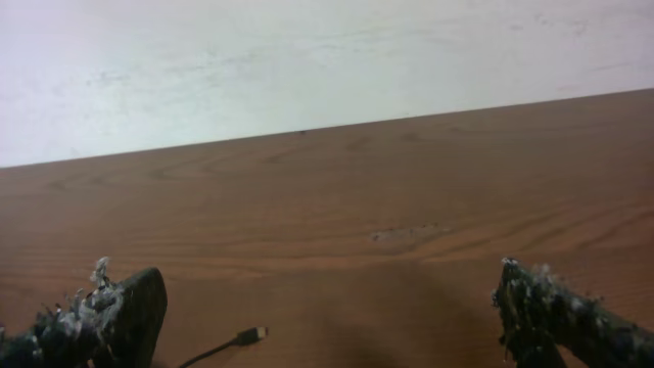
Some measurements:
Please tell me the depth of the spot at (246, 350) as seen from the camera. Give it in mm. 260 millimeters
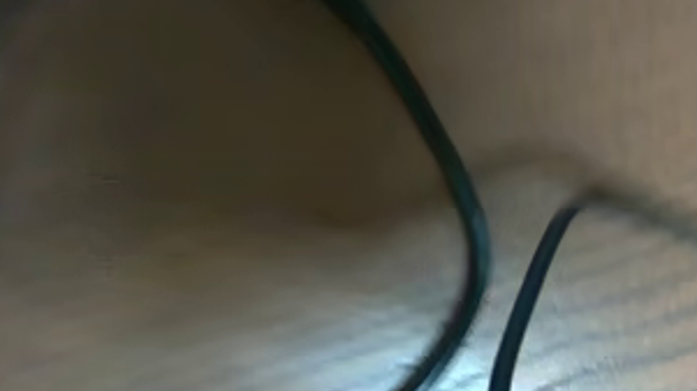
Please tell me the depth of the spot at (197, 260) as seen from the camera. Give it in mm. 158 millimeters
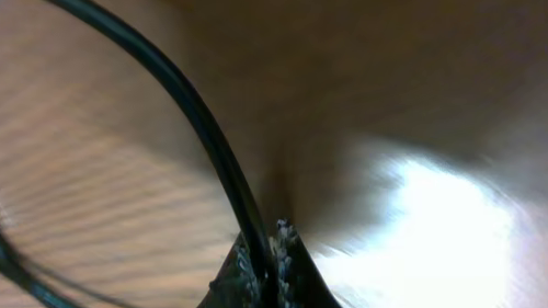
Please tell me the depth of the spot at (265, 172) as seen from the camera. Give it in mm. 89 millimeters
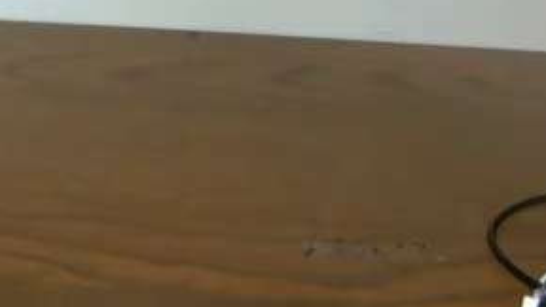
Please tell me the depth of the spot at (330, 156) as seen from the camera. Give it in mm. 431 millimeters
